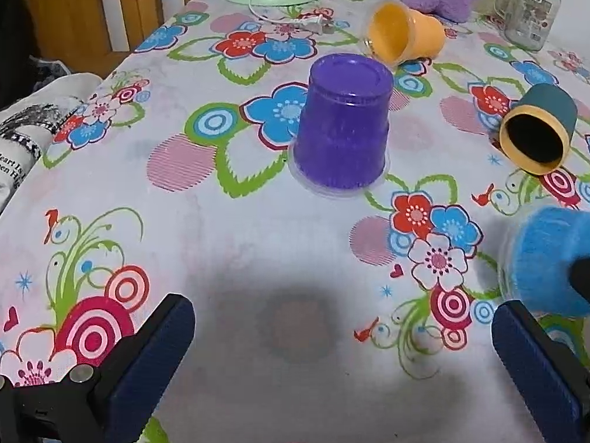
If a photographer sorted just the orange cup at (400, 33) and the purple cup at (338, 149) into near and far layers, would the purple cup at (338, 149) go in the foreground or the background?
The foreground
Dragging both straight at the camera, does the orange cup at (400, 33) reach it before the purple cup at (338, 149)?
No
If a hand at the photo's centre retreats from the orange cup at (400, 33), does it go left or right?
Left
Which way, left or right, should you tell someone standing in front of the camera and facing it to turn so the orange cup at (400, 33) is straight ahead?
Left
